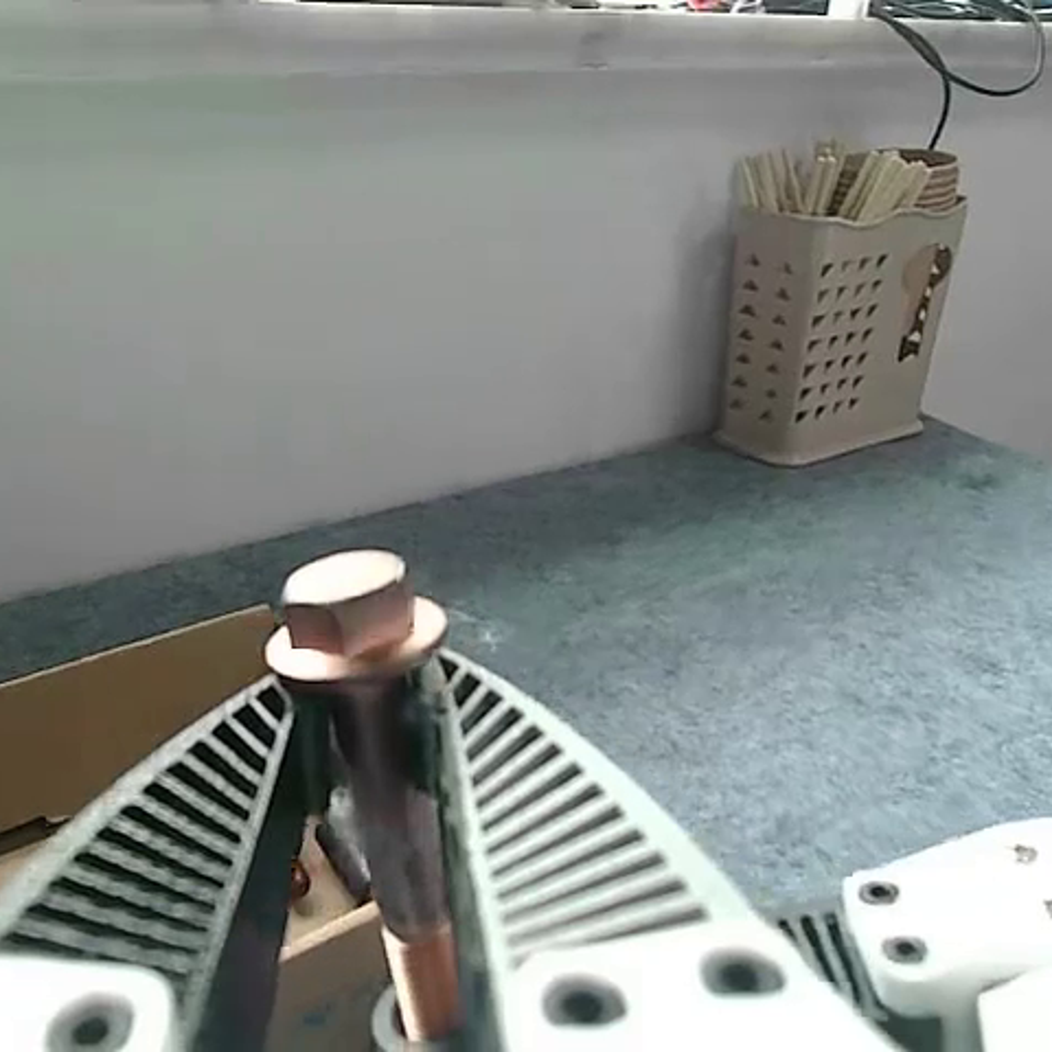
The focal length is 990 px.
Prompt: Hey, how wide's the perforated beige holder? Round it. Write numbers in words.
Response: twelve centimetres

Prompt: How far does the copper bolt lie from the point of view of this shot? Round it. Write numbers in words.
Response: eleven centimetres

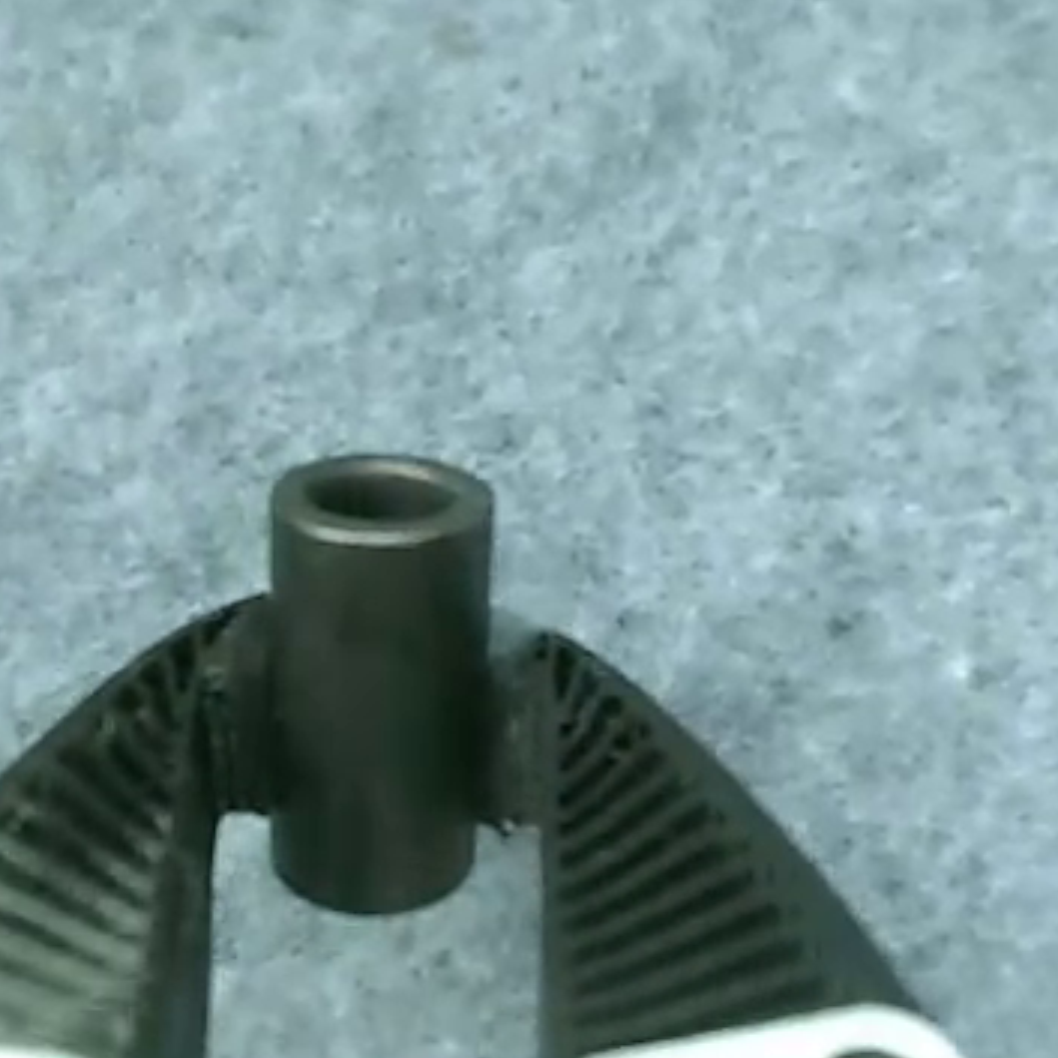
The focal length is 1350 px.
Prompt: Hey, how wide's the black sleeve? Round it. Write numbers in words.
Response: two centimetres

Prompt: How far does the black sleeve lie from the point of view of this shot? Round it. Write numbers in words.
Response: ten centimetres

